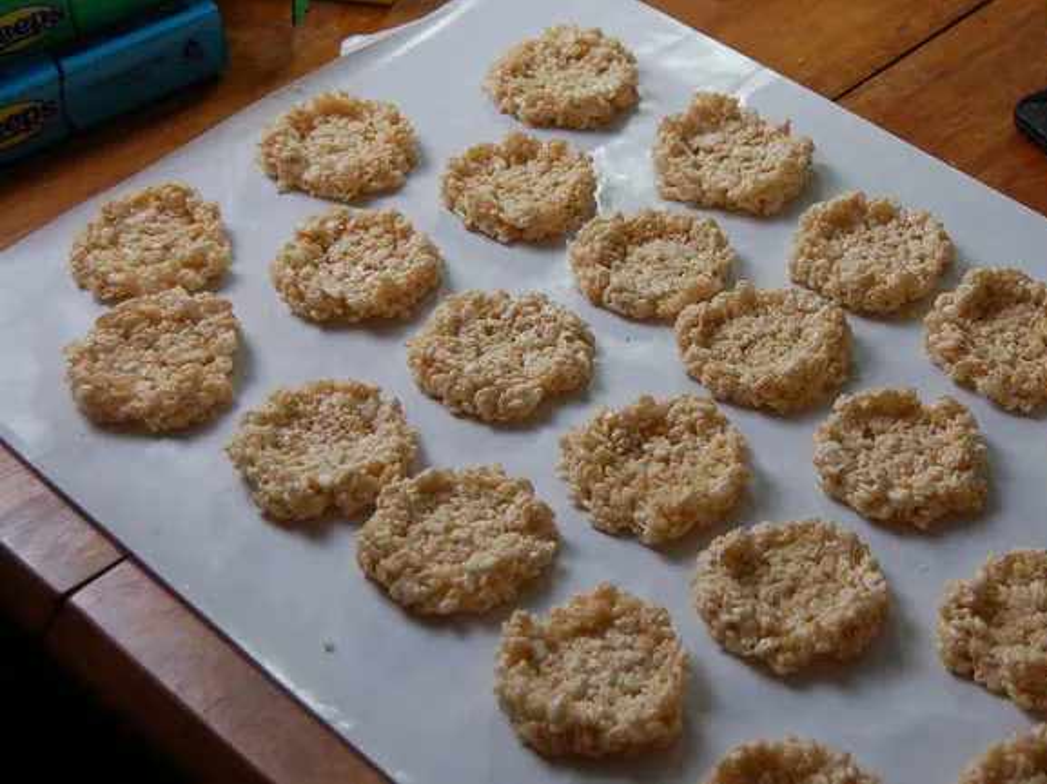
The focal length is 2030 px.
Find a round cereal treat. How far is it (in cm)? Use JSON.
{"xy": [456, 539], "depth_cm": 85.8}
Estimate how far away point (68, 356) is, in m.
0.925
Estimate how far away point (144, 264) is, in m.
0.970
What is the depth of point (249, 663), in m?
0.824
